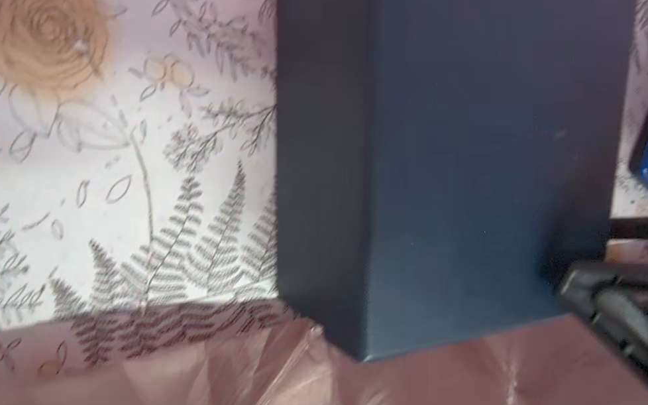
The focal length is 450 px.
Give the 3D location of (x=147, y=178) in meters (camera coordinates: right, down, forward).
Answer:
(-0.072, -0.008, 0.178)

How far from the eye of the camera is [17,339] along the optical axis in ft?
0.518

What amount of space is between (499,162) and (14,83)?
0.567 feet

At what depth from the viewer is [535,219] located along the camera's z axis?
17.7 cm

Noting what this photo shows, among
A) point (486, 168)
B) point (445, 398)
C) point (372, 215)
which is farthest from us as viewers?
point (445, 398)

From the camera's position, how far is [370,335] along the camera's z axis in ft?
0.465

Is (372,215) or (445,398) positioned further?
(445,398)

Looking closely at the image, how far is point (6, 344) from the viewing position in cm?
15.6

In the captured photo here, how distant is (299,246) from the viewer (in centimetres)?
18.3

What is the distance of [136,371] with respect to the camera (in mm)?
174

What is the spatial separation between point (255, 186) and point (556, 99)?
12.5 centimetres

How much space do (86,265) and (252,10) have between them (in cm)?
11.9

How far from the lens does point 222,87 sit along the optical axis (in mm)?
190

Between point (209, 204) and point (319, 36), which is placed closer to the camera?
point (319, 36)

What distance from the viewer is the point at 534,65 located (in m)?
0.169

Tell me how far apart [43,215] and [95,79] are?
0.051 metres

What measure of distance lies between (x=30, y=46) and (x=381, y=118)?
0.125m

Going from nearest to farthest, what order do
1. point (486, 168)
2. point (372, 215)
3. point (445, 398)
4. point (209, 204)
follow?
1. point (372, 215)
2. point (486, 168)
3. point (209, 204)
4. point (445, 398)

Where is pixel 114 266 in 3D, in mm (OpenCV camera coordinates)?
(-85, 24, 173)

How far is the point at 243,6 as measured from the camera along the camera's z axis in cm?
19.2

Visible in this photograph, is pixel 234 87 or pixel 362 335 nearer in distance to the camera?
pixel 362 335

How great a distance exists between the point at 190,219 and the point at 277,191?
0.041 meters

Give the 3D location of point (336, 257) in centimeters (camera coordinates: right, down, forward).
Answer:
(0.4, 1.9, 15.6)
